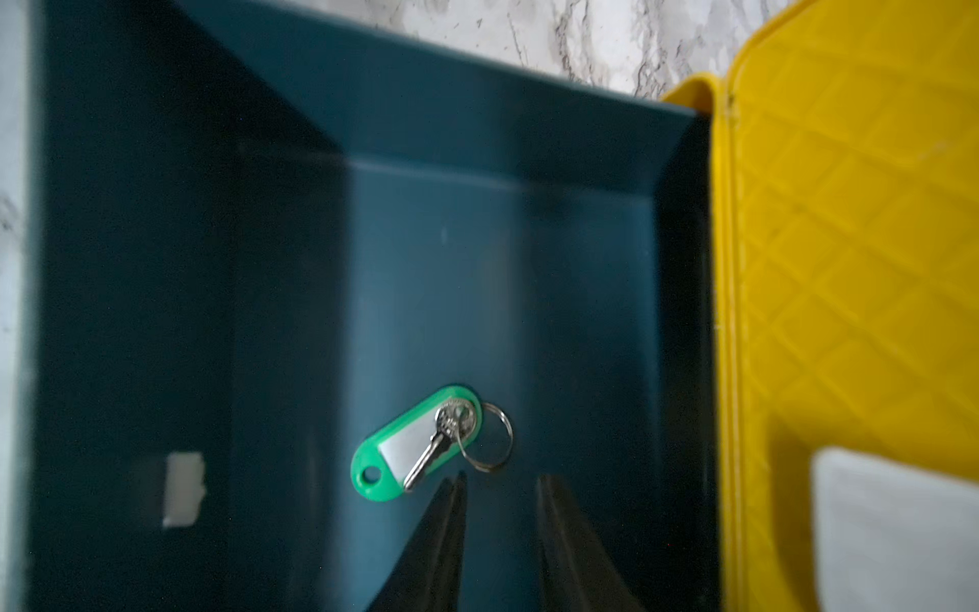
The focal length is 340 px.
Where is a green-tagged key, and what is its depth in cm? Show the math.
Pixel: (413, 444)
Endpoints: (398, 417), (435, 469)
Apparent span = sqrt((435 - 398)^2 + (469 - 417)^2) = 64 px
True span ≈ 2.2 cm
Distance = focal length * true span / apparent span = 340 * 2.2 / 64 = 11.7 cm
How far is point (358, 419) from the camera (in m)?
0.116
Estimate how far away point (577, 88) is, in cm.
8.3
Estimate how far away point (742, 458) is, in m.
0.074
